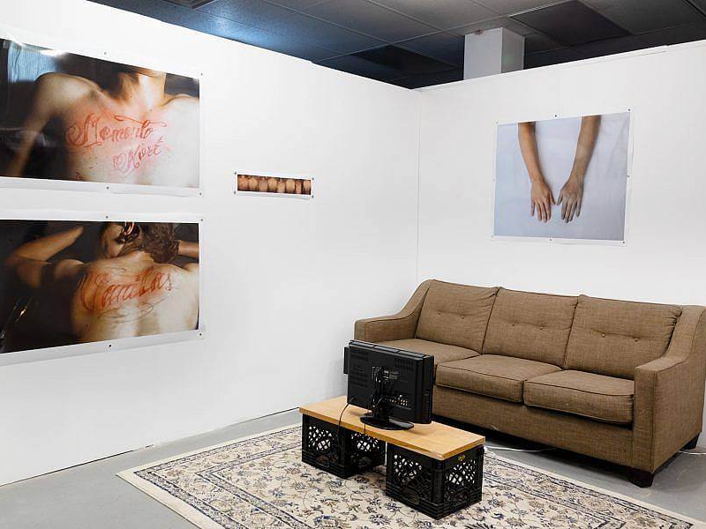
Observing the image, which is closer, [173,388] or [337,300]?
[173,388]

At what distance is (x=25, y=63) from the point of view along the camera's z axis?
325 cm

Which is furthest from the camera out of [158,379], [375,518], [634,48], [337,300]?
[634,48]

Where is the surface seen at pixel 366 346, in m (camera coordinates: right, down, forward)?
(0.07, 0.43, 3.48)

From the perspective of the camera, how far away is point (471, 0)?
16.3 ft

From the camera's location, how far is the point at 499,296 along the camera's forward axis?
192 inches

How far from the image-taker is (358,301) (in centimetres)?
519

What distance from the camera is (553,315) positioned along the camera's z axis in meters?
4.50

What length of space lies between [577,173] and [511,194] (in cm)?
55

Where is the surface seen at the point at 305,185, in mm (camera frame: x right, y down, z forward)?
(-341, -570, 4720)

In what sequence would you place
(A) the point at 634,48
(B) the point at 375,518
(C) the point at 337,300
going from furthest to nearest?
(A) the point at 634,48, (C) the point at 337,300, (B) the point at 375,518

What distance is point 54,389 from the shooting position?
3.45 meters

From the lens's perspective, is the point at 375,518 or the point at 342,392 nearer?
the point at 375,518

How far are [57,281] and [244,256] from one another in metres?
1.24

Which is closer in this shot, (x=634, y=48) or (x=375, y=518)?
(x=375, y=518)

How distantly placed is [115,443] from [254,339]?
1.13m

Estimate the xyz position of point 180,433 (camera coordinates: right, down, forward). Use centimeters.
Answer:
(-107, 105, 405)

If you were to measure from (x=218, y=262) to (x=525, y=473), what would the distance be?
2224 mm

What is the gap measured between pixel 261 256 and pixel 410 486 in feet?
6.32

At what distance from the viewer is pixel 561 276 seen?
4792mm

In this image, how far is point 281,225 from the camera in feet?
14.9

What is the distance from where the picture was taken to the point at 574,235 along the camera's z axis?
4699 mm

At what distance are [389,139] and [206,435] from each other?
274 cm
